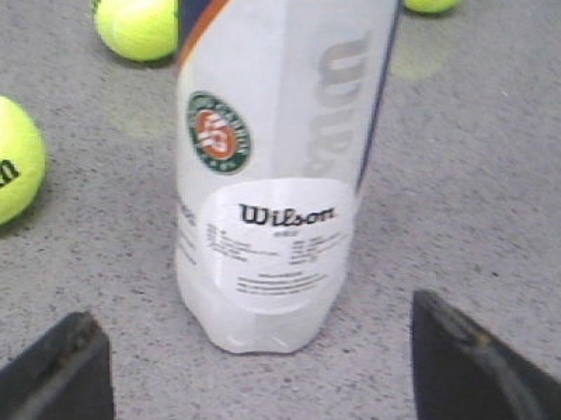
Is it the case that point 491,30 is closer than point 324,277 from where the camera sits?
No

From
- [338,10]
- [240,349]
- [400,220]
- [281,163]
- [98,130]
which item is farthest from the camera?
[98,130]

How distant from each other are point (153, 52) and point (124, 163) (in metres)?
0.106

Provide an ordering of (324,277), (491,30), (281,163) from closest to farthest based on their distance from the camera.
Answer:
(281,163), (324,277), (491,30)

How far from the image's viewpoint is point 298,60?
199 mm

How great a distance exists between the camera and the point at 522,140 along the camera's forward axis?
1.474 feet

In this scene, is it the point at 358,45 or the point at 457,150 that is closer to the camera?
the point at 358,45

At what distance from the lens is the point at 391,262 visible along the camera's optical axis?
1.157 feet

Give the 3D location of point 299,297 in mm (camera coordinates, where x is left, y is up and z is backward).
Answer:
(-7, -34, -271)

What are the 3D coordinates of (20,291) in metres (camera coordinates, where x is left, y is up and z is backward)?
(0.119, -0.037, -0.312)

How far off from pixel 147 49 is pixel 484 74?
9.65 inches

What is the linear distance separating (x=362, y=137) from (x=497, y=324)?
0.145m

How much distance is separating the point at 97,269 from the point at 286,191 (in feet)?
0.445

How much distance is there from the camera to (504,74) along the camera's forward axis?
20.24 inches

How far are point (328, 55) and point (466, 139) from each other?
0.267 m

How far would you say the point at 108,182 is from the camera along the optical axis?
37.7 centimetres

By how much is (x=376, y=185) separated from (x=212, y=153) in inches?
7.40

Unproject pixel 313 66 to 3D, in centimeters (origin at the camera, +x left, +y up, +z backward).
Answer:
(-1.0, 4.2, -20.1)

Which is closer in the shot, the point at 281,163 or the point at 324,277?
the point at 281,163

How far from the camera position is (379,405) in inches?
11.37

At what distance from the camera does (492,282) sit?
350 millimetres

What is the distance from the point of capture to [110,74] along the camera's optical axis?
461 millimetres

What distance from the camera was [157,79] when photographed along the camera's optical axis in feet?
1.523
